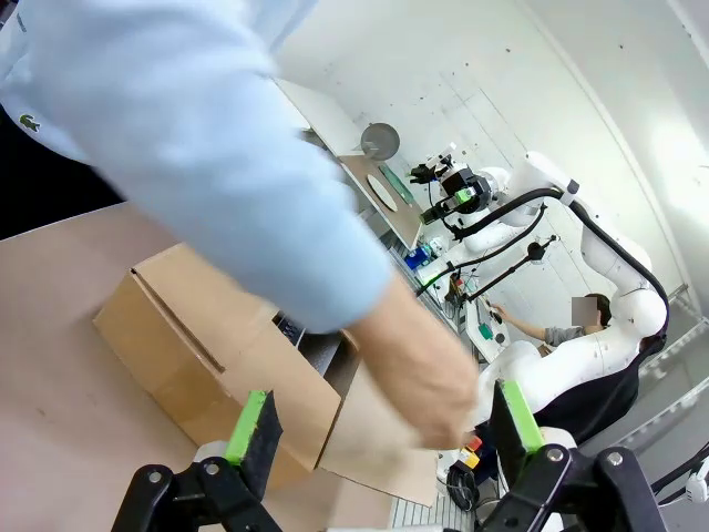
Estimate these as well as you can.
Question: What's the distance to the surface at (181, 501) from the camera position?
Answer: 0.09 m

Question: How far off is the surface at (368, 184) from whoever took this picture?
Answer: 2.03 m

Question: Looking at this photo, what's the depth of the surface at (473, 288)?
Answer: 2.52 m

Question: Quick one: the surface at (619, 136) or the surface at (227, 449), which is farther out from the camera?
Answer: the surface at (619, 136)

Question: If I'm looking through this camera, how far away is the surface at (589, 166)?
Answer: 2.77 m

